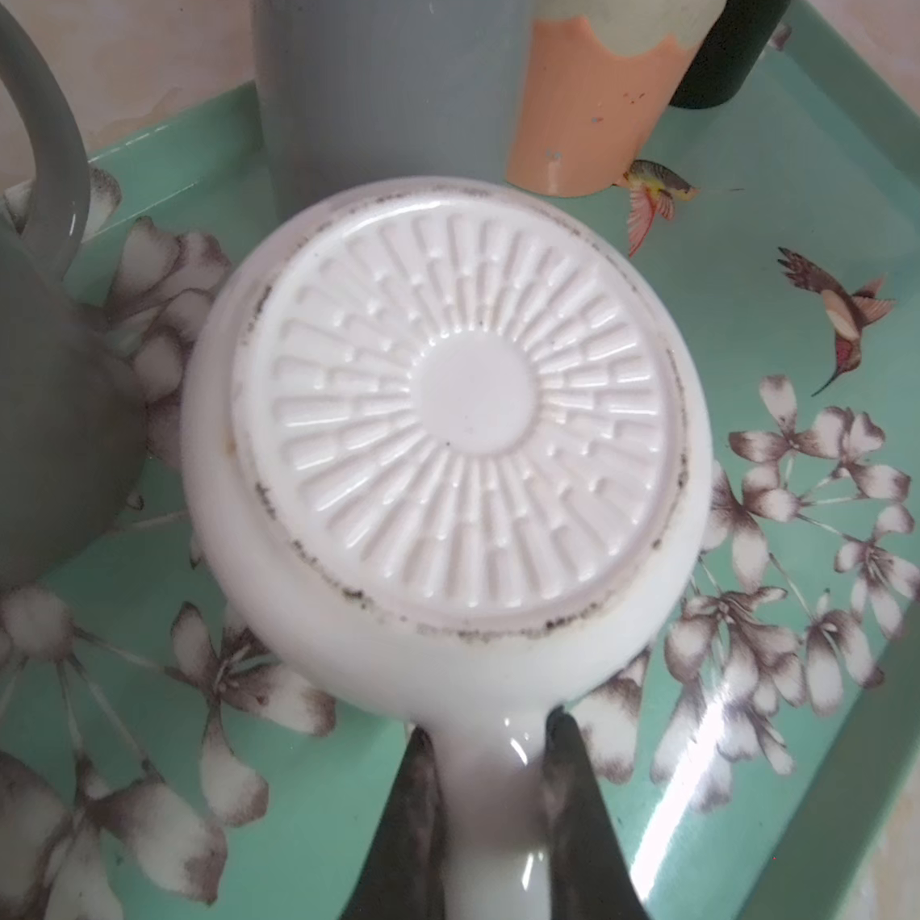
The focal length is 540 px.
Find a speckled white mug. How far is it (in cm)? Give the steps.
Location: (450, 429)
Opposite edges: (291, 663), (705, 407)
Span in pixels = √((705 - 291)² + (663 - 407)²) = 487 px
Actual span ≈ 8.0 cm
Depth = focal length × actual span / span in pixels = 540 × 8.0 / 487 = 8.9 cm
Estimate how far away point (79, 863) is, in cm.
13.2
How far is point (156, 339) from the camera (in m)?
0.171
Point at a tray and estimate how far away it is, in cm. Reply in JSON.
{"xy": [154, 809], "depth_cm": 13.8}
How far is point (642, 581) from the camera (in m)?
0.085
